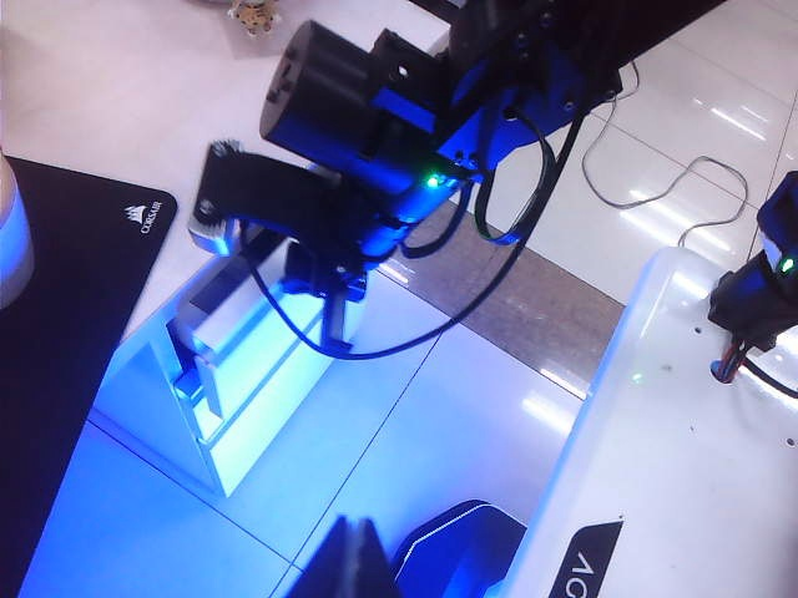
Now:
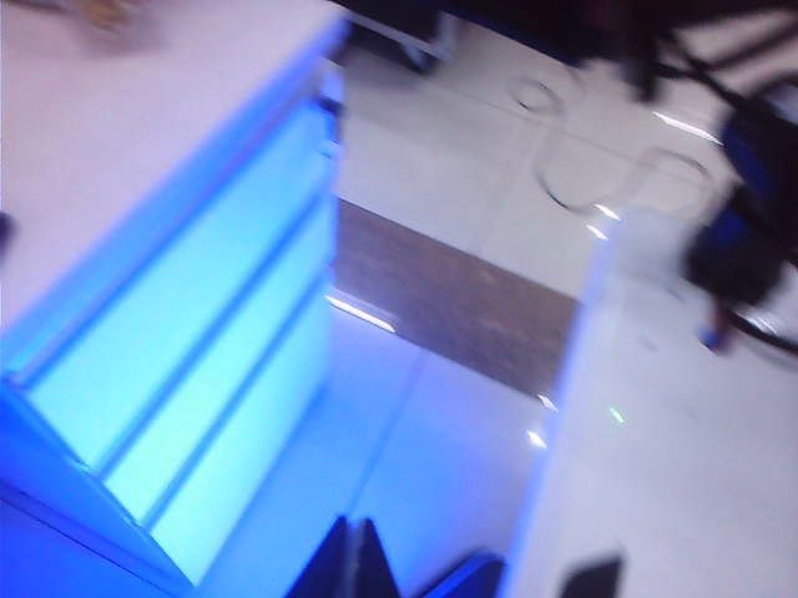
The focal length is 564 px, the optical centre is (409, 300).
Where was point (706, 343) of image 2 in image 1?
[718, 377]
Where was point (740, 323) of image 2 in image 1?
[749, 364]
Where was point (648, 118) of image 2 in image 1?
[699, 120]
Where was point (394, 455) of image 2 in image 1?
[410, 410]
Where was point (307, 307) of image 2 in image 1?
hidden
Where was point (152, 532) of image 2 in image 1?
[212, 450]
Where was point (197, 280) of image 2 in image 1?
hidden
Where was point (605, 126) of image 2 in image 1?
[655, 122]
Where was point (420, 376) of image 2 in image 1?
[443, 342]
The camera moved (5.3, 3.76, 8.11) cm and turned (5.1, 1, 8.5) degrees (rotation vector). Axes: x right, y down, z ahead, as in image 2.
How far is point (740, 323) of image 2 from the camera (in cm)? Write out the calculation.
Match in image 1: (749, 364)
Lens distortion: small
Without the rotation = (749, 364) rotated by (-5.1, -1, -8.5) degrees = (748, 364)
Shift in y = 364 - 323 = 41 px
Pixels from centre = 364 - 300 = 64 px
Depth = (focal length × move down - pixels from centre × move ahead) / shift = (564 × 3.76 - 64 × 8.11) / 41 = (2120.64 - 519.04) / 41 = 1601.6 / 41 = 39.1 cm
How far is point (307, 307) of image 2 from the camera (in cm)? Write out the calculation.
Match in image 1: hidden, so can't triangulate
Depth ≈ 81.6 cm
